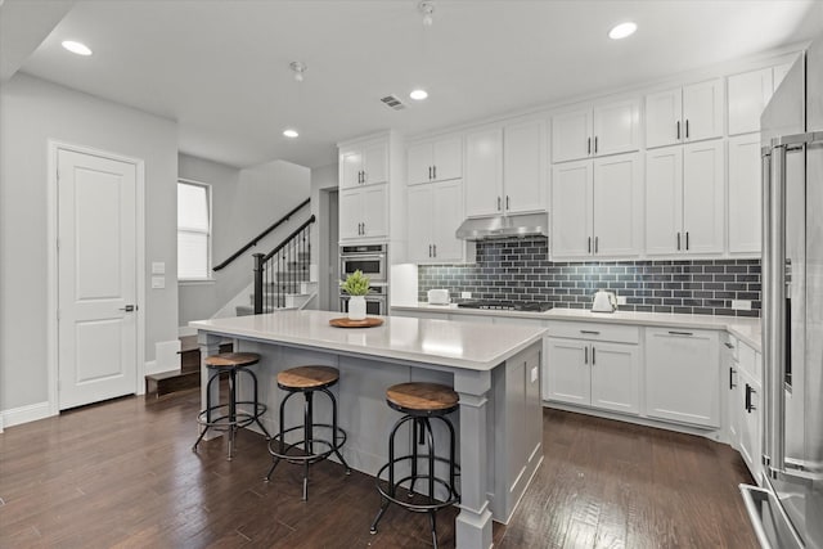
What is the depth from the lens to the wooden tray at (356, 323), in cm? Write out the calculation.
Edge pixels: (329, 323), (383, 322)
Physical size across the view ≈ 38.6 cm
Apparent size = sqrt((383 - 329)^2 + (323 - 322)^2) = 54 px
Focal length ≈ 380 px
Distance from the camera = focal length * physical size / apparent size = 380 * 38.6 / 54 = 271.6 cm
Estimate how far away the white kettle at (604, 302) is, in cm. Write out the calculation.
Edge pixels: (591, 305), (617, 305)
Physical size across the view ≈ 24.7 cm
Apparent size = 617 - 591 = 26 px
Distance from the camera = focal length * physical size / apparent size = 380 * 24.7 / 26 = 361.0 cm
